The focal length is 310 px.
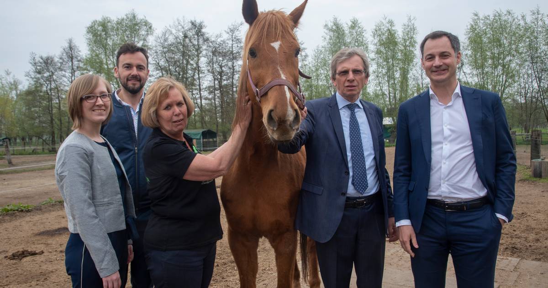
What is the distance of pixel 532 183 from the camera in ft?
26.0

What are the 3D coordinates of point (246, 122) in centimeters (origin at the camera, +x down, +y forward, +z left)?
(-15, 212, 19)

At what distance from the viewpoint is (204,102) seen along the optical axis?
25.8 metres

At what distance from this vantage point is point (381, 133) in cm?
235

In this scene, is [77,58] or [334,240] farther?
[77,58]

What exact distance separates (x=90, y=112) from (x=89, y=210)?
1.93 feet

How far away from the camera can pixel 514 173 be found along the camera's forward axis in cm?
191

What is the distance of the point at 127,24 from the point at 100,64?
4.23 m

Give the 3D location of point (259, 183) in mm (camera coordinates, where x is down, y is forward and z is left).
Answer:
(302, 2363, 110)

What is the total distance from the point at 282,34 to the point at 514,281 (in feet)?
11.0

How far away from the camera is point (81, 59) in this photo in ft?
88.7

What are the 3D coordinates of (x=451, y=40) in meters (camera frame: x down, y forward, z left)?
(-0.64, 1.90, -1.09)

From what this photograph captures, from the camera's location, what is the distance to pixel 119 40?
26141 millimetres

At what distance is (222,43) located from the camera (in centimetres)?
2216

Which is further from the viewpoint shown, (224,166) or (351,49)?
(351,49)

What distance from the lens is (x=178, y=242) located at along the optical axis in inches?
70.7

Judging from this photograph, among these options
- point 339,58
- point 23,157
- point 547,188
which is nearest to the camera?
point 339,58

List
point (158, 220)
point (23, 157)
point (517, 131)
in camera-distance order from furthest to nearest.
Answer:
point (517, 131), point (23, 157), point (158, 220)

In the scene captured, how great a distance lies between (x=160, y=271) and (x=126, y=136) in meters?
1.18

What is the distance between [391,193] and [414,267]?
583 millimetres

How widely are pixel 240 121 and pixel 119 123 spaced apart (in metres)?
1.07

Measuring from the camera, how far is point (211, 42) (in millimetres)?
24016

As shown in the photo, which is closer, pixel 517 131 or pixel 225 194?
pixel 225 194
